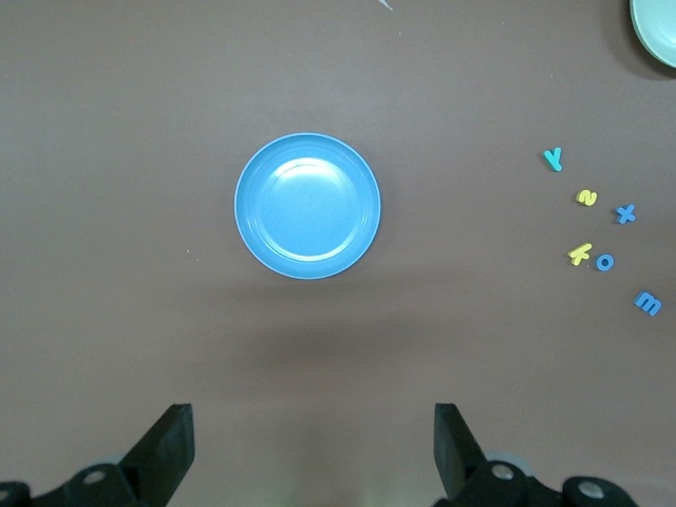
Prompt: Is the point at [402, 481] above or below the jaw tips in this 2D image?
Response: Below.

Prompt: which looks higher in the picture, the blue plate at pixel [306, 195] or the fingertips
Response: The blue plate at pixel [306, 195].

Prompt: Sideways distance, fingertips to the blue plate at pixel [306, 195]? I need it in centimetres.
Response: Left: 3.8 centimetres.

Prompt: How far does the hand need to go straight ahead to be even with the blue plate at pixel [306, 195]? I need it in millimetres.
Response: Approx. 415 millimetres.

